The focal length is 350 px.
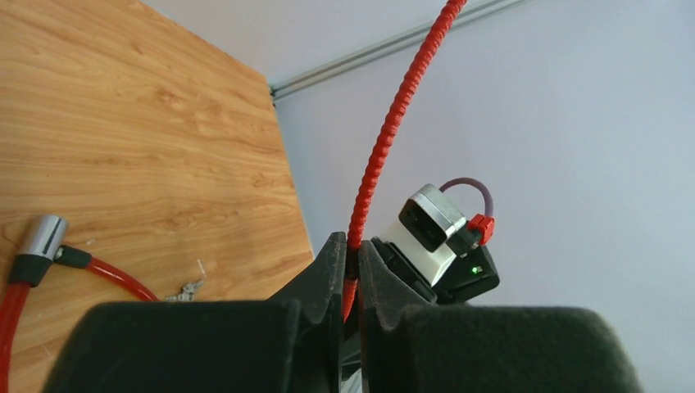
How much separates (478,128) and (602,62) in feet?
0.95

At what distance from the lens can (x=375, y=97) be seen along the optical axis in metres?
0.90

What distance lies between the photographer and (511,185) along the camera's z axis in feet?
2.68

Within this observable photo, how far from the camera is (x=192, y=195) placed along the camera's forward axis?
1.693ft

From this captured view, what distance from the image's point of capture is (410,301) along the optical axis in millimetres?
82

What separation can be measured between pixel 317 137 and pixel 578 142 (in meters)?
0.62

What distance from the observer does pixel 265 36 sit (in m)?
0.71

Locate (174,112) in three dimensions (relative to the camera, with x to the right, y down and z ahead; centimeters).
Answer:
(-27.1, -13.3, 53.3)

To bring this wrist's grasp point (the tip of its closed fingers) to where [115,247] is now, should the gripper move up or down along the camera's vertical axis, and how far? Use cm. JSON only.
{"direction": "down", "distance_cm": 3.3}

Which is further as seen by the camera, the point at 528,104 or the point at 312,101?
the point at 312,101

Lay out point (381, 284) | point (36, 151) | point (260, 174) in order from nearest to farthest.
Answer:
point (381, 284), point (36, 151), point (260, 174)

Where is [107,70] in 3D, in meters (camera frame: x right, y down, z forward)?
(-0.306, -0.162, 0.435)

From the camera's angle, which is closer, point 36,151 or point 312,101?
point 36,151

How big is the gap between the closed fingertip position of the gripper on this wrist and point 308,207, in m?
0.81

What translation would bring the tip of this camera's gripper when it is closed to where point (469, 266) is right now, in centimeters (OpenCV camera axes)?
(11.0, 4.4, 18.5)

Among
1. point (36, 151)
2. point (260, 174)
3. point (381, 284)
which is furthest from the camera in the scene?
point (260, 174)

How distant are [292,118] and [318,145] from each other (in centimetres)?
10.7

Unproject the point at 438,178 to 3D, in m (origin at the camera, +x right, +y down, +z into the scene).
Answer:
(0.207, -0.052, 0.863)

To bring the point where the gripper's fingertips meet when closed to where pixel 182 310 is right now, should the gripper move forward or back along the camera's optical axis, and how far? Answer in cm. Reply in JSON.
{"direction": "back", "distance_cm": 11.6}

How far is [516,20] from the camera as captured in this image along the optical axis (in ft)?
2.64

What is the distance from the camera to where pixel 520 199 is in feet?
2.67

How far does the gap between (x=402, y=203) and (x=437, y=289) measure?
0.55 m

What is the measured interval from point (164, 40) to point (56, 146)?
0.28 m

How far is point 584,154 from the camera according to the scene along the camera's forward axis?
0.78 meters

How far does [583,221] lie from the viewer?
2.559 ft

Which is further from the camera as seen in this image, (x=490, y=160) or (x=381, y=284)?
(x=490, y=160)

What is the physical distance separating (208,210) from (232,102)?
25.9cm
